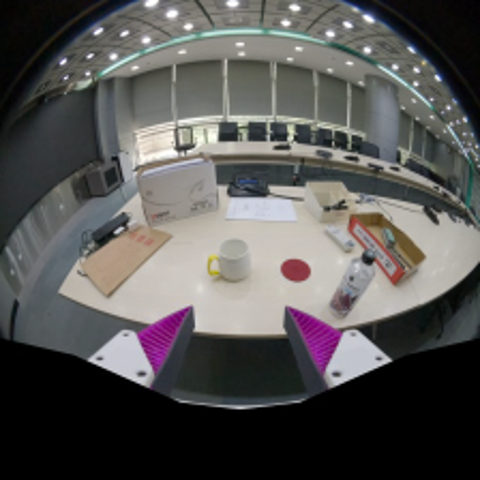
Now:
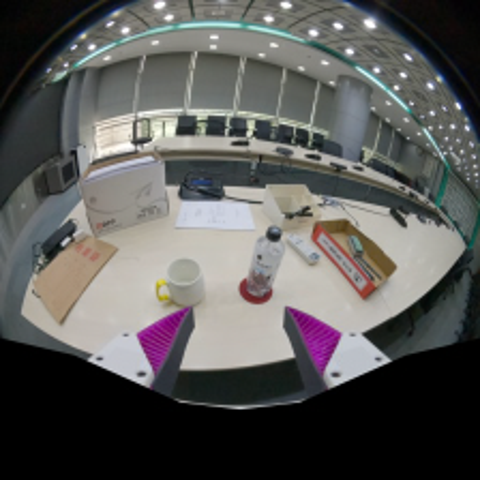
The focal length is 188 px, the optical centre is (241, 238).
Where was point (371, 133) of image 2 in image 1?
[405, 133]
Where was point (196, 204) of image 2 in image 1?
[243, 200]
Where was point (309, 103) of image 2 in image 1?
[344, 106]
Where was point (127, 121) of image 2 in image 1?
[167, 129]
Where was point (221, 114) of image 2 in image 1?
[261, 120]
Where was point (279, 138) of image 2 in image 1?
[320, 141]
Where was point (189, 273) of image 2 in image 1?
[238, 249]
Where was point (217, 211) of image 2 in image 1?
[263, 206]
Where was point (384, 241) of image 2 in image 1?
[416, 235]
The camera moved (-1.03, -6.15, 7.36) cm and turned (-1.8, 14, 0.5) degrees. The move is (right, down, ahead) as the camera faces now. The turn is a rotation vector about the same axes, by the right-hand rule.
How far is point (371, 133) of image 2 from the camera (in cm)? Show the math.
In image 1: (405, 133)
Lens distortion: too large to triangulate
Depth by eye ≈ 493.8 cm
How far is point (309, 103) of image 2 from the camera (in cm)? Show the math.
In image 1: (344, 106)
Lens distortion: too large to triangulate
Depth by eye ≈ 448.5 cm
